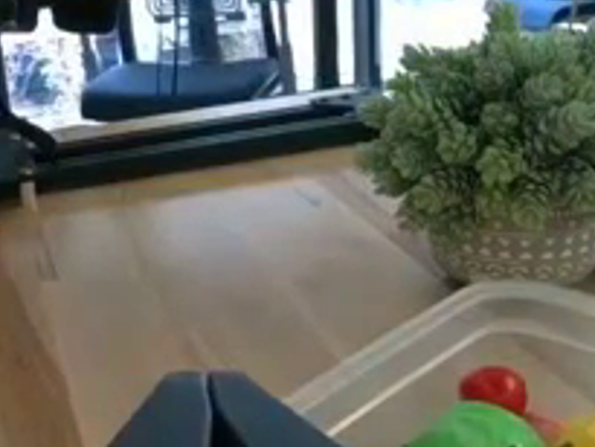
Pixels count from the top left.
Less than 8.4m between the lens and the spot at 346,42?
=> Yes
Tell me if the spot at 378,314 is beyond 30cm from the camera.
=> Yes
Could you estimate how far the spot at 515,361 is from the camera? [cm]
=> 43.0cm
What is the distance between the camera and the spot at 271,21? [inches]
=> 131.8in
